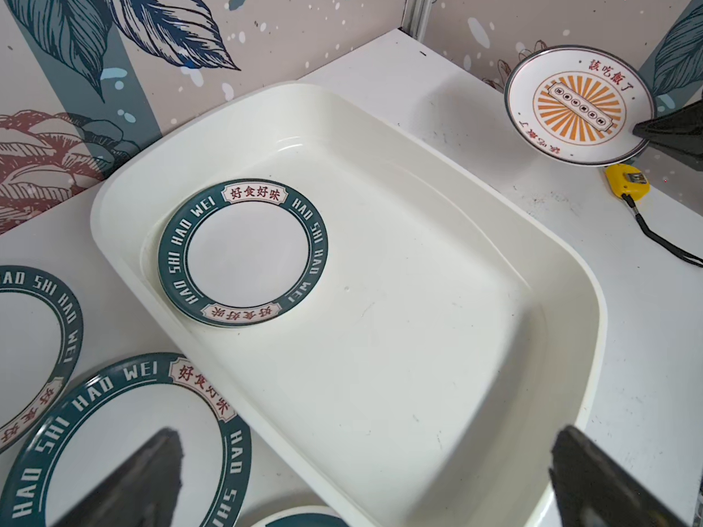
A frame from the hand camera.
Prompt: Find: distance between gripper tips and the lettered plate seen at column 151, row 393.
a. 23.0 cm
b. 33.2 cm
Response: b.

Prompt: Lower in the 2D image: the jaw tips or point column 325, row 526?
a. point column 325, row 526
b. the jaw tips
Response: a.

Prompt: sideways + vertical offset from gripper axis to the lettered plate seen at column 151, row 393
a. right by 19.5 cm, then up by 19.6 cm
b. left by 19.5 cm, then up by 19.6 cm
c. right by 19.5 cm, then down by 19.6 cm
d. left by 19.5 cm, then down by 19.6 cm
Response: d.

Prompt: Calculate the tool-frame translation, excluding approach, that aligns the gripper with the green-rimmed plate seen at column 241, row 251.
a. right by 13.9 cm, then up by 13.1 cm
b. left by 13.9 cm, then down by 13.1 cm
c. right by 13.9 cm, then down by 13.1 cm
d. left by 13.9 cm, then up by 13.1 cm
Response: b.

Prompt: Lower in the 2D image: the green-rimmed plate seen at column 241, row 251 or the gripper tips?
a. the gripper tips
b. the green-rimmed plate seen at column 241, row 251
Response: a.

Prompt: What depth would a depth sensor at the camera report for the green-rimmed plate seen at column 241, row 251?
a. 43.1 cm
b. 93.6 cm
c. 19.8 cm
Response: a.

